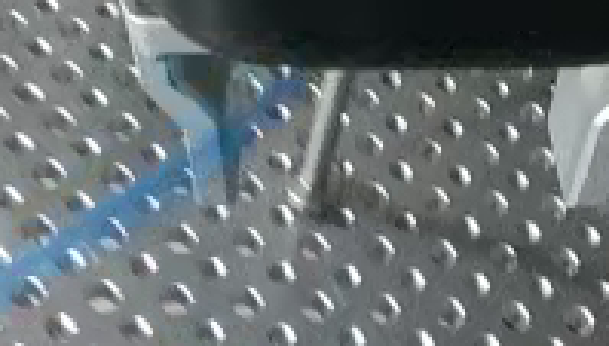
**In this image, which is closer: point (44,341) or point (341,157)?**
point (44,341)

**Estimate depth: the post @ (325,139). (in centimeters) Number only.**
26.6

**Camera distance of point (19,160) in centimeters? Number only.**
28.2

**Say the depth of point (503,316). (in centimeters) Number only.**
27.7

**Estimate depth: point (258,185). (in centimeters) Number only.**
29.2

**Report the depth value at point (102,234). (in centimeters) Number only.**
27.3

